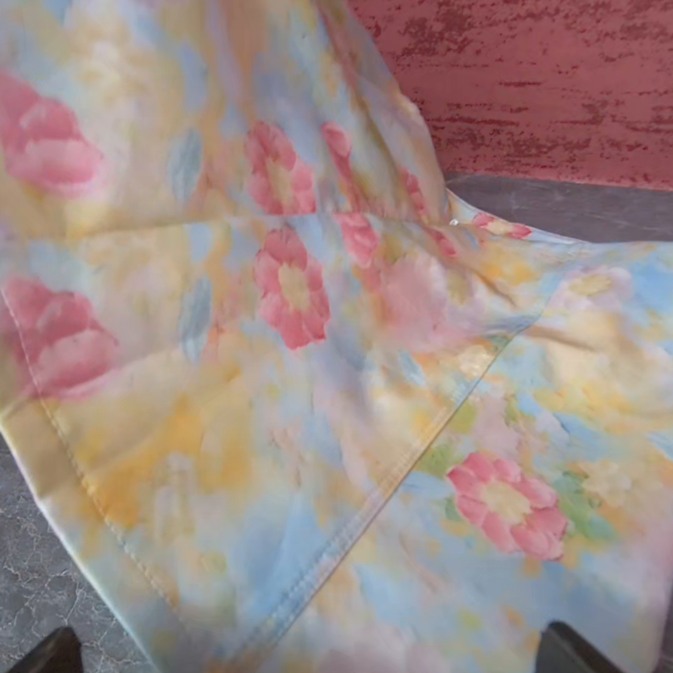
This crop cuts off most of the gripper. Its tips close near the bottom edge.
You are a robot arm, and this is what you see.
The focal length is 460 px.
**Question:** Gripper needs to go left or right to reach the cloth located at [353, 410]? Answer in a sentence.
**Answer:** To center on the cloth located at [353, 410], the arm must translate right.

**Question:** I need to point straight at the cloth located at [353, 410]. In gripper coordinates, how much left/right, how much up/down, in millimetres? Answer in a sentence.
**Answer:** To center the cloth located at [353, 410] on the tool axis, the gripper moves 24 mm right and 20 mm down.

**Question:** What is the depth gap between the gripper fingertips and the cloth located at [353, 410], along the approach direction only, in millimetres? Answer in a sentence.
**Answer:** The forward offset of the cloth located at [353, 410] from the gripper's fingertips along the gripper's axis is 136 mm.

